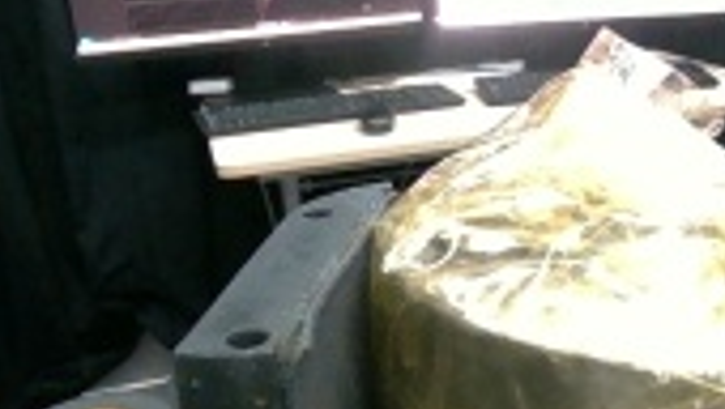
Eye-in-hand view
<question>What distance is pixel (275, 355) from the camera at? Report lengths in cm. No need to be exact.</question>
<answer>That's 7 cm.</answer>
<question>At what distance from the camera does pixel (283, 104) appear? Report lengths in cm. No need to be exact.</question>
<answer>Roughly 174 cm from the viewpoint.</answer>
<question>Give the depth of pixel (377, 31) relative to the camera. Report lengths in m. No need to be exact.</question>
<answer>It's 1.86 m away.</answer>
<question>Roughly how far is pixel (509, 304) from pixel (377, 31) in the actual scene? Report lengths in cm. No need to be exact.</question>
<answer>It's about 182 cm.</answer>
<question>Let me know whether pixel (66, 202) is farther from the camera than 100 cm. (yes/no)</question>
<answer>Yes</answer>
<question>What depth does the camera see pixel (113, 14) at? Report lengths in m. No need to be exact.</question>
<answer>The camera is 1.71 m from pixel (113, 14).</answer>
